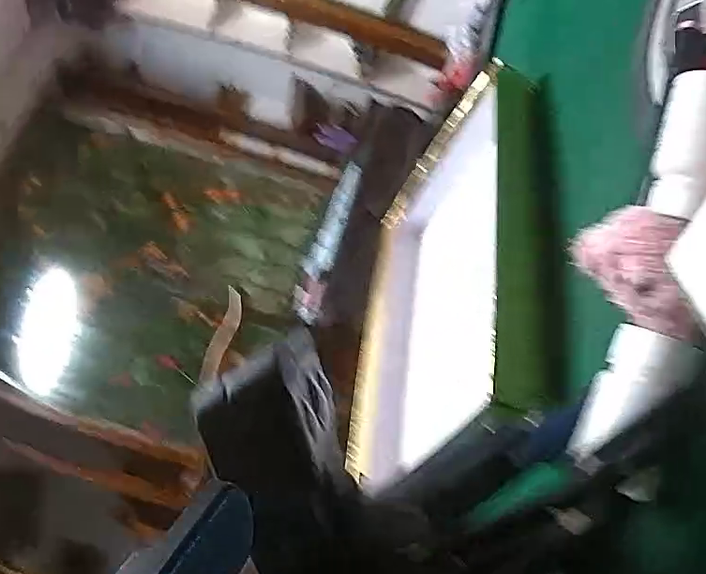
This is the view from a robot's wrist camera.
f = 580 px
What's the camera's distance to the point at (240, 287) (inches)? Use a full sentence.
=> The point at (240, 287) lies at roughly 130.2 inches from the camera.
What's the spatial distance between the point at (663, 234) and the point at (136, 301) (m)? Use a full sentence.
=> The vector from the point at (663, 234) to the point at (136, 301) has a length of 3.284 metres.
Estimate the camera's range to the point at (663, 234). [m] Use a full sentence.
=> The range from the camera to the point at (663, 234) is 0.181 metres.
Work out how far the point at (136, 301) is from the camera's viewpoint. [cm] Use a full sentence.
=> In camera coordinates, the point at (136, 301) has a depth of 316.9 centimetres.
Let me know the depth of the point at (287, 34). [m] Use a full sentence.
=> The range from the camera to the point at (287, 34) is 3.065 metres.
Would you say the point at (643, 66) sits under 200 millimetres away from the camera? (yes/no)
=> No.
